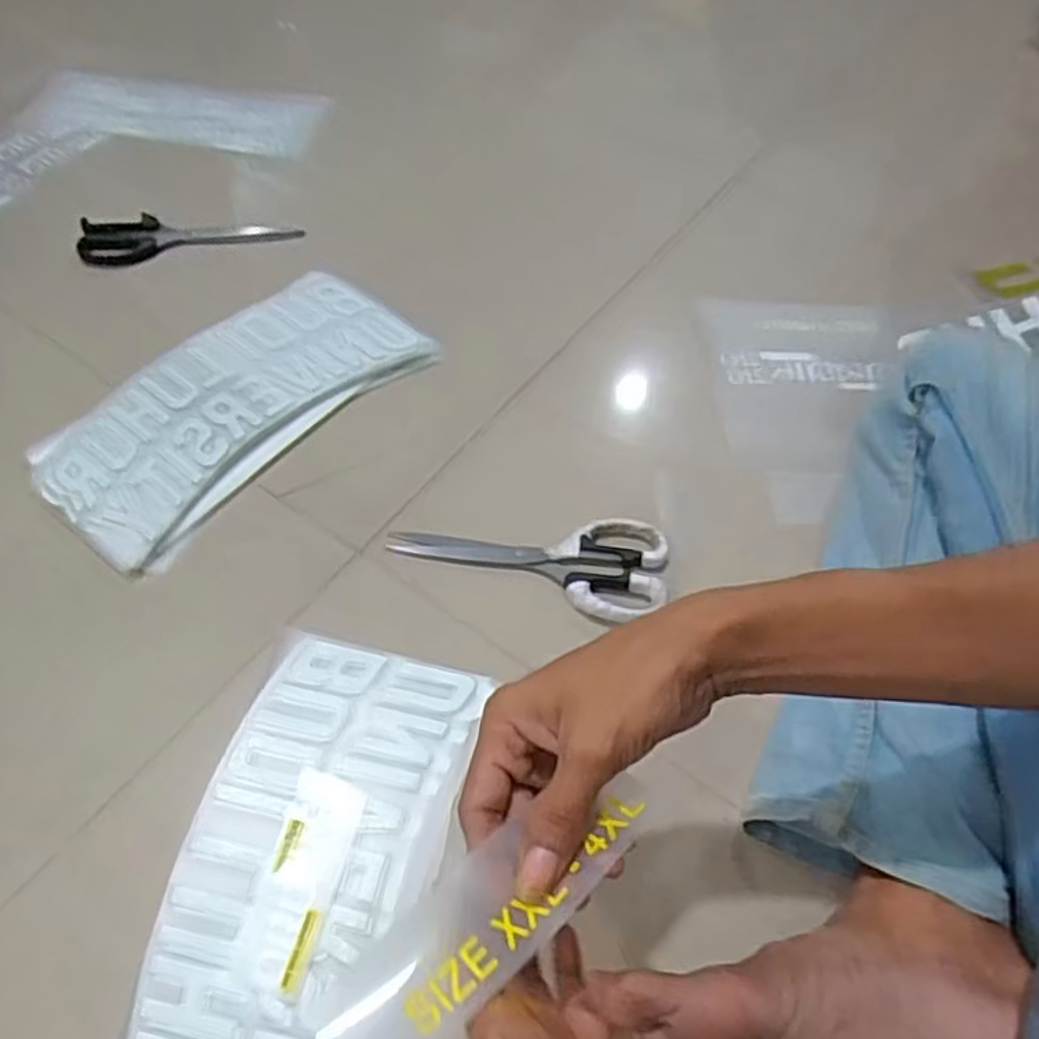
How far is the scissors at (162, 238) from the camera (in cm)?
72.8
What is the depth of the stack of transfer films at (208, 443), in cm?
63.1
